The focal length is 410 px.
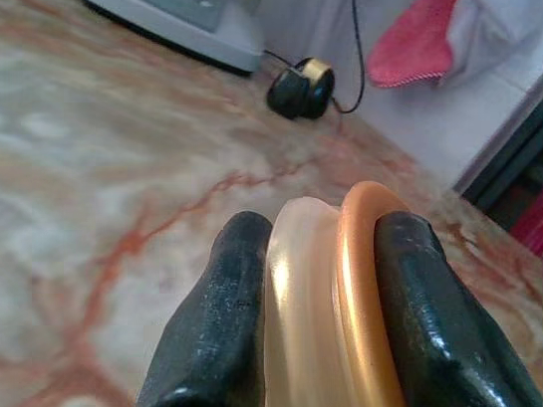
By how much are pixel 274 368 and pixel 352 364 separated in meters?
0.01

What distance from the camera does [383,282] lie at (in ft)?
0.24

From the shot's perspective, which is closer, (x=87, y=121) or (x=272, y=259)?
(x=272, y=259)

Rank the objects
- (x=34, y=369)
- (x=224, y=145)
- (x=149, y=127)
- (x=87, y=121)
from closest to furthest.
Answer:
(x=34, y=369) < (x=87, y=121) < (x=149, y=127) < (x=224, y=145)

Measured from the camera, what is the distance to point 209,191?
0.968 ft

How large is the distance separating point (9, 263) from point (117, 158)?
0.11 m

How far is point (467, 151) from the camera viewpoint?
67.0 cm

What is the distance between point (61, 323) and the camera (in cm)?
16.9

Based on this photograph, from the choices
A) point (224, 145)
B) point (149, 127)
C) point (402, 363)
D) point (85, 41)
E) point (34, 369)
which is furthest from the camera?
point (85, 41)

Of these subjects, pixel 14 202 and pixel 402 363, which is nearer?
pixel 402 363

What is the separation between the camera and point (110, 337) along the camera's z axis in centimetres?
17.3

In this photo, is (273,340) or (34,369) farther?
(34,369)

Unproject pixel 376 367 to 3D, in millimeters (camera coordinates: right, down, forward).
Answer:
(16, 26, 62)

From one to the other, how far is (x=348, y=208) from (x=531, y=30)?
644mm

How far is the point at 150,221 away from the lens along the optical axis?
0.24 metres

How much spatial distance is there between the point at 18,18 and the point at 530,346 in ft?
1.74

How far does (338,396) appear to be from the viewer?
63mm

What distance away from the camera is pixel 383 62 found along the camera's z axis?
2.166 ft

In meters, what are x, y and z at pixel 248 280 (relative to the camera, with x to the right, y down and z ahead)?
(-0.004, 0.013, 0.071)

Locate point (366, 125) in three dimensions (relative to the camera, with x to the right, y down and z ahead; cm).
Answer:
(15.2, -12.5, 64.8)

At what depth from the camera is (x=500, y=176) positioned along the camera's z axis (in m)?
0.72

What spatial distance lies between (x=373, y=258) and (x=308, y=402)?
0.098ft

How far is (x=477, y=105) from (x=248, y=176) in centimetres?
49.1
